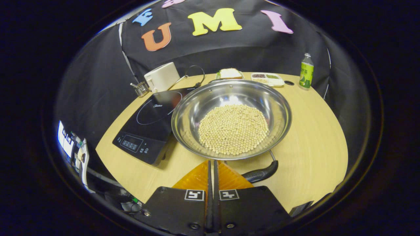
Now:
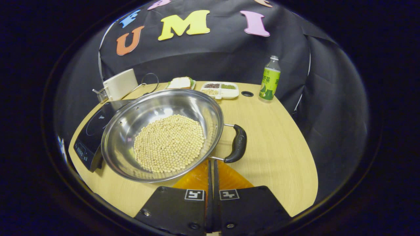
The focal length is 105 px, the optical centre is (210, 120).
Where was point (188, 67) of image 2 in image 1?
[230, 59]
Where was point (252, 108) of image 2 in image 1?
[298, 95]
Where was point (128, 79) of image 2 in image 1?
[170, 71]
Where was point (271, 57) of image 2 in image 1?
[305, 54]
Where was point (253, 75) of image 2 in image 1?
[286, 66]
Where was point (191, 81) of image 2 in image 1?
[239, 72]
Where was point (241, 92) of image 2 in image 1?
[284, 81]
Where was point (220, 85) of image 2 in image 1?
[265, 75]
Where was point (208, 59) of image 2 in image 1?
[247, 53]
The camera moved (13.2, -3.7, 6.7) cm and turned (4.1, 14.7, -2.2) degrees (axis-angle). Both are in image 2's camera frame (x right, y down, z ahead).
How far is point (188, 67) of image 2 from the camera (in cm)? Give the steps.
Same point in image 1: (230, 59)
Lens distortion: too large to triangulate
Depth by eye ≈ 61.0 cm
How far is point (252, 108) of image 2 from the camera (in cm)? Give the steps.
Same point in image 1: (298, 95)
Lens distortion: too large to triangulate
Depth by eye ≈ 33.8 cm
